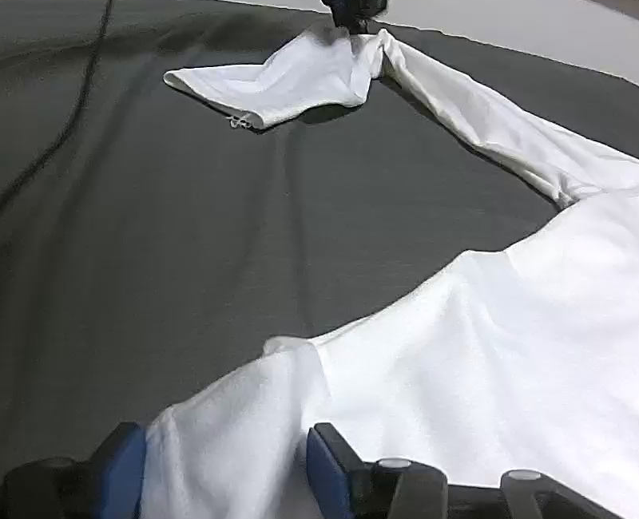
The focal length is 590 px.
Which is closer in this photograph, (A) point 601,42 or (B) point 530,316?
(B) point 530,316

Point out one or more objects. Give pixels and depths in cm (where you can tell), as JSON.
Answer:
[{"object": "bunched cuff", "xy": [279, 85], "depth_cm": 38.5}, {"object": "dark bed sheet", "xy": [217, 225], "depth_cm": 25.4}, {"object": "white shirt", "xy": [615, 353], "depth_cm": 23.5}, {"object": "cable", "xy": [81, 101]}]

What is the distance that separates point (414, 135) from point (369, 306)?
0.198m

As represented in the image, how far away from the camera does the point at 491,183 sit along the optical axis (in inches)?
13.98

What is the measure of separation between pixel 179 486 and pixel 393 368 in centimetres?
9.0

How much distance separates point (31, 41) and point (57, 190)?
0.239 meters

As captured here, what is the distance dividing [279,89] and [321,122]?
0.036m

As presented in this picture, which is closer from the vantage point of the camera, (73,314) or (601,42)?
(73,314)

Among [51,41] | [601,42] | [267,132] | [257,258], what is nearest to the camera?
[257,258]

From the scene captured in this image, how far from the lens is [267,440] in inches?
5.22

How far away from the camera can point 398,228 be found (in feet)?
0.931

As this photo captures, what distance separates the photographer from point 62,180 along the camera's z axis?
262 mm

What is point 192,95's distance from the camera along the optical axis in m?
0.366

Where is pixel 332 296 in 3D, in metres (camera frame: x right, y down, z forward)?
(0.005, 0.014, 0.230)

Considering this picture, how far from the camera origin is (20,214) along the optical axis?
234 millimetres

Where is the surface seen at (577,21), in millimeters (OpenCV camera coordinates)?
(389, -352, 771)

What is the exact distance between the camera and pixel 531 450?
0.587ft

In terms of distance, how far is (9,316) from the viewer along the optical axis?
0.186 meters
